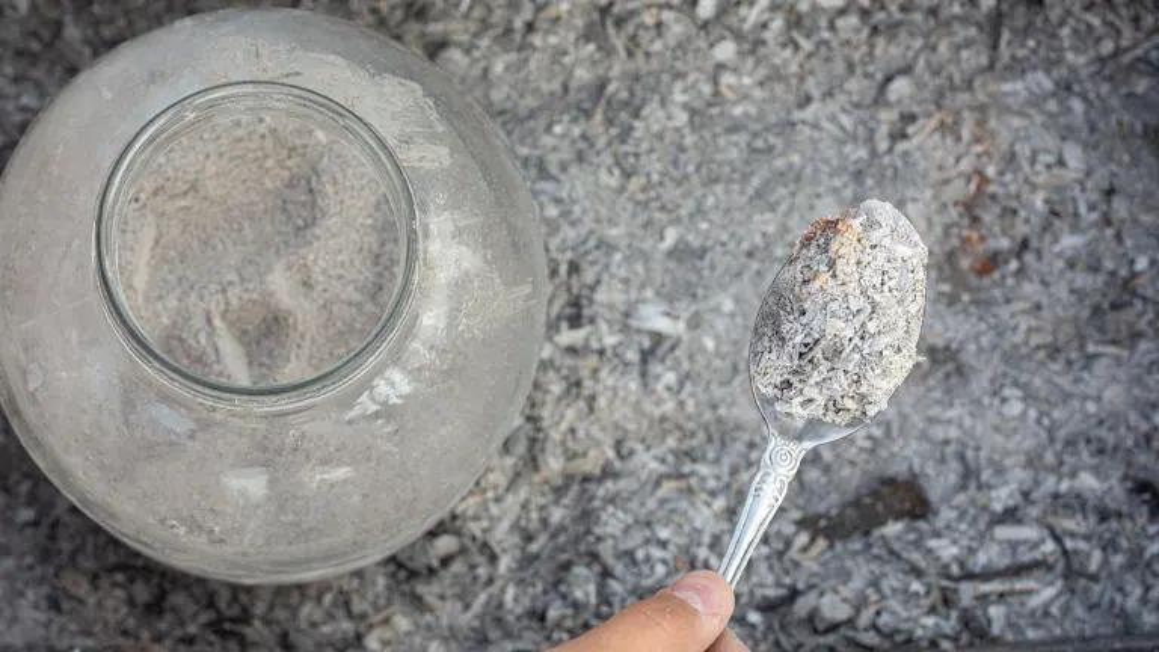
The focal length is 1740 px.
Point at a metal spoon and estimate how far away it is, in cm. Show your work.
Location: (777, 450)
Edges: (735, 586), (787, 266)
Apparent size = √((787 − 735)² + (586 − 266)²) = 324 px
Real size ≈ 9.4 cm
Distance from the camera = focal length × real size ÷ apparent size = 1740 × 9.4 ÷ 324 = 50.5 cm
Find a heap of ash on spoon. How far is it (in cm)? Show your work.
Location: (844, 317)
Edges: (802, 420), (892, 206)
Apparent size = √((892 − 802)² + (420 − 206)²) = 232 px
Real size ≈ 6.4 cm
Distance from the camera = focal length × real size ÷ apparent size = 1740 × 6.4 ÷ 232 = 48.0 cm
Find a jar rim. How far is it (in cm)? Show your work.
Location: (157, 139)
Edges: (184, 390), (317, 94)
Apparent size = √((317 − 184)² + (390 − 94)²) = 325 px
Real size ≈ 8.1 cm
Distance from the camera = focal length × real size ÷ apparent size = 1740 × 8.1 ÷ 325 = 43.4 cm
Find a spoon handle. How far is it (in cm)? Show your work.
Location: (761, 503)
Edges: (729, 584), (790, 441)
Apparent size = √((790 − 729)² + (584 − 441)²) = 155 px
Real size ≈ 4.5 cm
Distance from the camera = focal length × real size ÷ apparent size = 1740 × 4.5 ÷ 155 = 50.5 cm
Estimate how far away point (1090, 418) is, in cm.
60.7
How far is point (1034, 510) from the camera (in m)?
0.600
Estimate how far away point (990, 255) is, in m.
0.612
